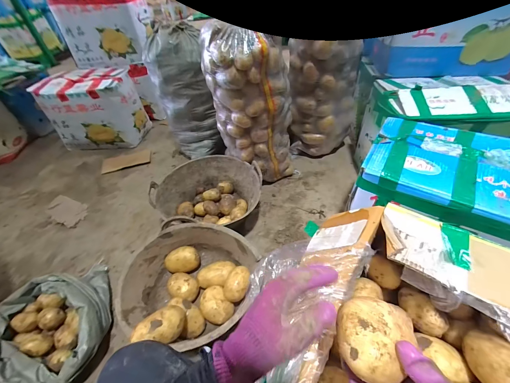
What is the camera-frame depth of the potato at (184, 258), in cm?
78.6
